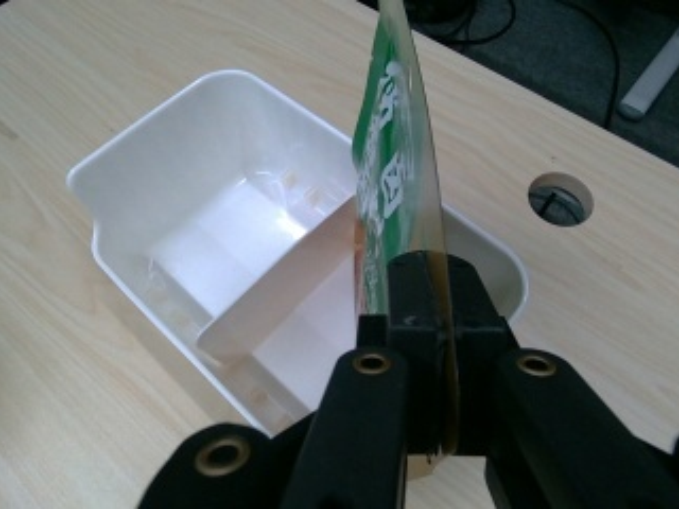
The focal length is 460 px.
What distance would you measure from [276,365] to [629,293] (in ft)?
0.79

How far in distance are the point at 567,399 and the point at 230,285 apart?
0.29m

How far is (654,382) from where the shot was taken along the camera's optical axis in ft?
0.89

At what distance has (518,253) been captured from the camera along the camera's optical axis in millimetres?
321

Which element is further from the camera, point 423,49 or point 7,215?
point 423,49

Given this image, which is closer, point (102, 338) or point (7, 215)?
point (102, 338)

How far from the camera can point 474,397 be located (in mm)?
77

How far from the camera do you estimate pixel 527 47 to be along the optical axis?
4.435ft

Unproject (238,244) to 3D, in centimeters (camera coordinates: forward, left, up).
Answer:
(34.2, 7.2, 0.7)

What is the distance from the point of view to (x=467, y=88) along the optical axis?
395mm

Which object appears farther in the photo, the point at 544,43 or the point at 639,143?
the point at 544,43

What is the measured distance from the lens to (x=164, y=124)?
0.958 ft

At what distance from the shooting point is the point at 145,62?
0.44m

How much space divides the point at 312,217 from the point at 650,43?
1.50m

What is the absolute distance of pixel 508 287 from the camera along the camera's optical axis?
0.23 metres

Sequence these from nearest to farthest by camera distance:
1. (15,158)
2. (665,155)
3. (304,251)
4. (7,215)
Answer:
(304,251)
(7,215)
(15,158)
(665,155)

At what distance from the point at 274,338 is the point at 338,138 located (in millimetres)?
133

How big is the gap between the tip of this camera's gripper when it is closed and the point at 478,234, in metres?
0.13

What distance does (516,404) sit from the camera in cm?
6.1

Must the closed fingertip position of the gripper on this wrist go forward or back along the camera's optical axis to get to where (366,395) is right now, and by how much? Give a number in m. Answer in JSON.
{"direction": "back", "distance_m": 0.048}

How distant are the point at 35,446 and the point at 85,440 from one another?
3.0 centimetres

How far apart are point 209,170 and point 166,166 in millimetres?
36

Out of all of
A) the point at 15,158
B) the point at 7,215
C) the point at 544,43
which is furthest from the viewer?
the point at 544,43

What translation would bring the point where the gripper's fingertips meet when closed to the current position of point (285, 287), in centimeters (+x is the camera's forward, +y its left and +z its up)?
(17.3, 5.1, -1.4)

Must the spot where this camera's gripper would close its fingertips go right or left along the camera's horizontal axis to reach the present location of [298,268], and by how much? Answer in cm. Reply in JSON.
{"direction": "left", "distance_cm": 4.3}

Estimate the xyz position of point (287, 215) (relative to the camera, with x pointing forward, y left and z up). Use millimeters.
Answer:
(350, 38, 29)

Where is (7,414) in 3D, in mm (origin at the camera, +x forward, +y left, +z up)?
(303, 205, -100)
